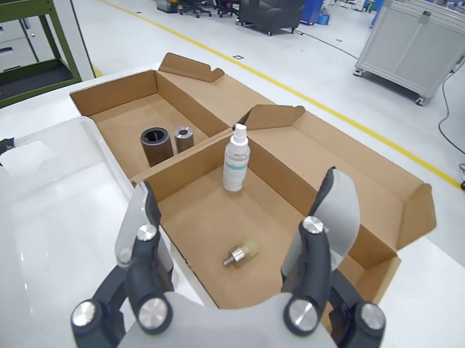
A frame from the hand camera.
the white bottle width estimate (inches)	1.5
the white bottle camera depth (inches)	11.9
